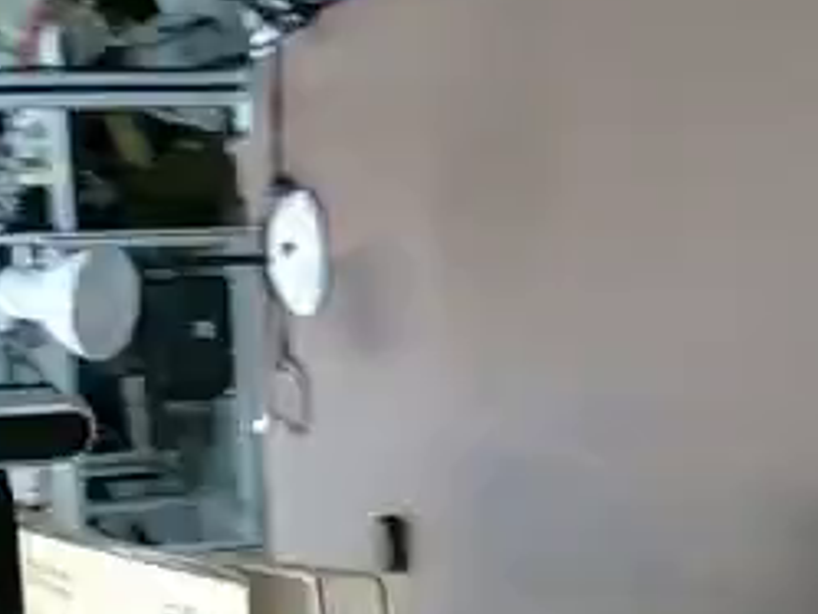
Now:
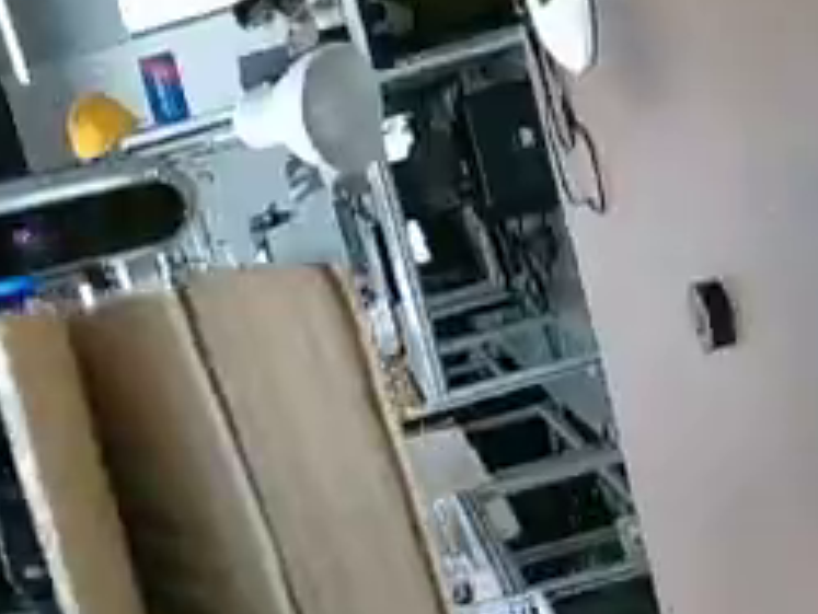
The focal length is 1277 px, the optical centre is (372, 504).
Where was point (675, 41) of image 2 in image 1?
[398, 319]
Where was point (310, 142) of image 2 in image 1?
[70, 327]
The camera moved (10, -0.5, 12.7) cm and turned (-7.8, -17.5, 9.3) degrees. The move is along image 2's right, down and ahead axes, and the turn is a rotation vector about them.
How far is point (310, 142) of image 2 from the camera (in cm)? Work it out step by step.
Match in image 1: (70, 327)
Lens distortion: small
Without the rotation = (70, 327) rotated by (7.8, 17.5, -9.3) degrees = (423, 172)
Parallax in x = 423 - 310 = 113 px
Pixels from centre = 423 - 372 = 51 px
Depth = (focal length · move right - pixels from centre · move ahead) / parallax = (1277 · 10 - 51 · 12.7) / 113 = (12770 - 647.7) / 113 = 12122.3 / 113 = 107.3 cm
